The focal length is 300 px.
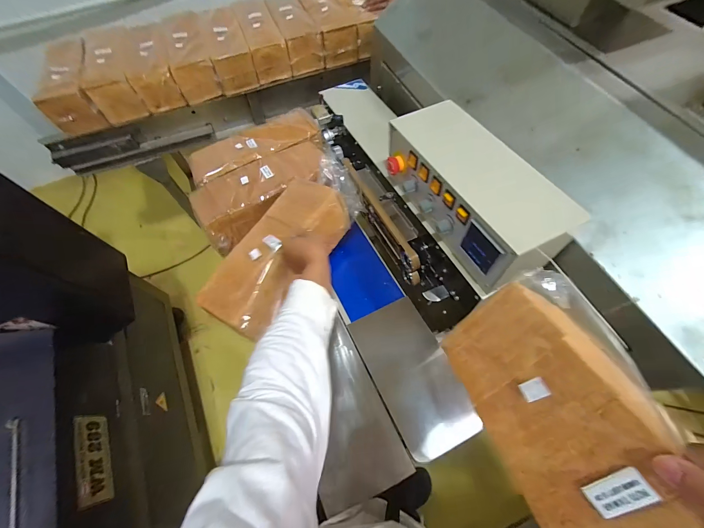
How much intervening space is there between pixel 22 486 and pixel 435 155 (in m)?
0.978

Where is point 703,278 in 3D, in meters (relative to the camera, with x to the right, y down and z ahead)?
(0.491, 0.020, 0.412)

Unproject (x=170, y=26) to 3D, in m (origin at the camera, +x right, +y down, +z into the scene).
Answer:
(-0.619, -0.812, 1.010)

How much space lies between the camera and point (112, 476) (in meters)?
0.712

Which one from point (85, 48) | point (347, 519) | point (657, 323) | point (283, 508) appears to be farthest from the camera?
point (85, 48)

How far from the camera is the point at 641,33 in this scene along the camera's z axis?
62.7 cm

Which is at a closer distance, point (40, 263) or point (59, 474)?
point (59, 474)

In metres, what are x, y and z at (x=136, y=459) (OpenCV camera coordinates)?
(-0.598, 0.543, 0.821)

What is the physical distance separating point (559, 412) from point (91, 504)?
0.921 metres

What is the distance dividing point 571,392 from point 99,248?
111.0 cm

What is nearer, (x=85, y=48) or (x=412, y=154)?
(x=412, y=154)

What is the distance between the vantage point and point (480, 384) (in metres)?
0.336

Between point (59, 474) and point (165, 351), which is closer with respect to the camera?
point (59, 474)

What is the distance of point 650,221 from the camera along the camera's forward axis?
44.6 cm

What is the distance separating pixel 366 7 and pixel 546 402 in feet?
4.471

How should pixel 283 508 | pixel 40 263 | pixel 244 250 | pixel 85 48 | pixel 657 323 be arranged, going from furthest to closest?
pixel 85 48
pixel 40 263
pixel 244 250
pixel 657 323
pixel 283 508

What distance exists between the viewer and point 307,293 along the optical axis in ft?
1.427

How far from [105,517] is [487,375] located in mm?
912

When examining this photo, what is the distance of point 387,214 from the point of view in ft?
2.283

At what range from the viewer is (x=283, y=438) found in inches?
10.31

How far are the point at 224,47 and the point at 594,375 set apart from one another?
124.6 cm

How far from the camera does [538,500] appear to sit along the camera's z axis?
265 millimetres

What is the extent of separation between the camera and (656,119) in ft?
1.595
